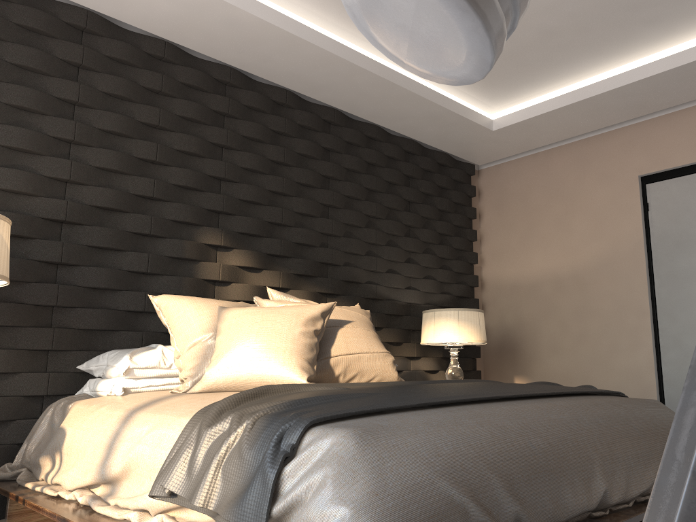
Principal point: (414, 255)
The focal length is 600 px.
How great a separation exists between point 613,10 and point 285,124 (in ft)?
6.79

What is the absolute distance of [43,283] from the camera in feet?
8.96

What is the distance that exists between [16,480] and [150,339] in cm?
85

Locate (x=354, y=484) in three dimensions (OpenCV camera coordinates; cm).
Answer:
(-12, 46, 120)

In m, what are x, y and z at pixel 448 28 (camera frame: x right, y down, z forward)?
(0.01, -0.08, 0.21)

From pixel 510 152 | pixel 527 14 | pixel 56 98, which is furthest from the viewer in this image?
pixel 510 152

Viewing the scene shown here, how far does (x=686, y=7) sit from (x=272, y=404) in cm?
314

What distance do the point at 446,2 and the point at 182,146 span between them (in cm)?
339

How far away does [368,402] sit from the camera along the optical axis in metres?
1.61

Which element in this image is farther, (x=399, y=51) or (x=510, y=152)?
(x=510, y=152)

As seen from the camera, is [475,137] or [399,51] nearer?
[399,51]

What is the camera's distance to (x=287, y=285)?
3.68 metres

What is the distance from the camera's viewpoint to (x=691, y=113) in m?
4.18

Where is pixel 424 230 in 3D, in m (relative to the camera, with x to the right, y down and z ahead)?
(0.08, -0.20, 4.69)

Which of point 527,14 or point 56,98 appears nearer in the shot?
point 56,98

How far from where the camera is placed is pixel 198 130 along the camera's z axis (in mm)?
3405

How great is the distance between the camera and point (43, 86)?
2.84 m

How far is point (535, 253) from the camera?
194 inches

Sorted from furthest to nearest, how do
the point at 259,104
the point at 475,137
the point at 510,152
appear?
the point at 510,152 → the point at 475,137 → the point at 259,104

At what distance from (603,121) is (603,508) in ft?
10.8

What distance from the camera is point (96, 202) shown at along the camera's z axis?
9.58 ft

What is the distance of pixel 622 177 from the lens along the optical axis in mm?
4485

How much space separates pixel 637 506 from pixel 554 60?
2894 millimetres
